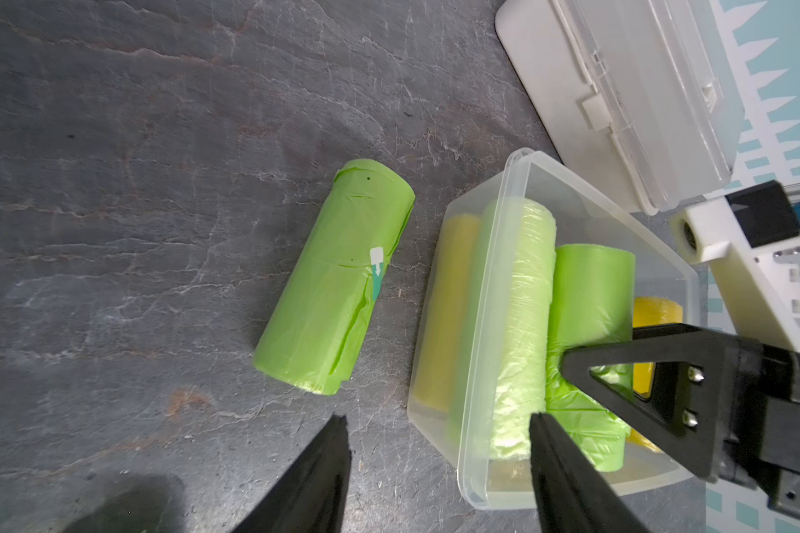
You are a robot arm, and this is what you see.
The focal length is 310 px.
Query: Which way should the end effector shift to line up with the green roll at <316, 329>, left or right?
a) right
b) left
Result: b) left
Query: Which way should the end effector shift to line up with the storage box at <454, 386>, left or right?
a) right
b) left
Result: a) right
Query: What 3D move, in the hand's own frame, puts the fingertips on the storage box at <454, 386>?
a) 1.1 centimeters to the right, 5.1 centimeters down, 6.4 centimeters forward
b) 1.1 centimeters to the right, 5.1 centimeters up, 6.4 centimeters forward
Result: a) 1.1 centimeters to the right, 5.1 centimeters down, 6.4 centimeters forward
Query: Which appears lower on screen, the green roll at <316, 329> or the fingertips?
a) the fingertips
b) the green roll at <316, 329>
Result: a) the fingertips
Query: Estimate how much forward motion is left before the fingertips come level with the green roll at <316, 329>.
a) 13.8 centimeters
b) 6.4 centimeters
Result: b) 6.4 centimeters
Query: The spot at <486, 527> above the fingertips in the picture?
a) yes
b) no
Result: b) no
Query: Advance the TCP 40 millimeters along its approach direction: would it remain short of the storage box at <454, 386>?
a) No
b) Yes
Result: b) Yes
